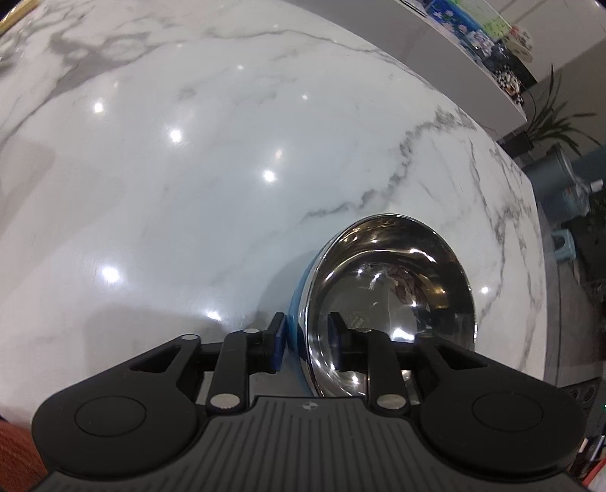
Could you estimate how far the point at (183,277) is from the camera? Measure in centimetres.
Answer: 17.3 cm
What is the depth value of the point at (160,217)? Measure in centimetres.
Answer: 17.5 cm
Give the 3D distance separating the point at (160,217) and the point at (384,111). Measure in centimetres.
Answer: 27.9 cm
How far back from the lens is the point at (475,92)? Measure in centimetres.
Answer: 111.3 cm
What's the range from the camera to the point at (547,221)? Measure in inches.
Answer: 62.6 in
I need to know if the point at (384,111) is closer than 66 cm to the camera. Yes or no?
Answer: Yes
